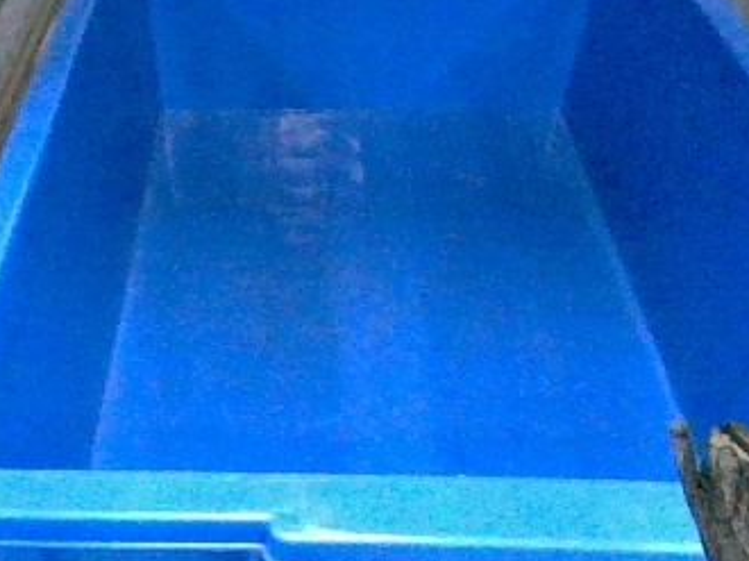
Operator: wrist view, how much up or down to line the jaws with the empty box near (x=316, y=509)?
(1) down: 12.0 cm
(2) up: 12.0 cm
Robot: (1)
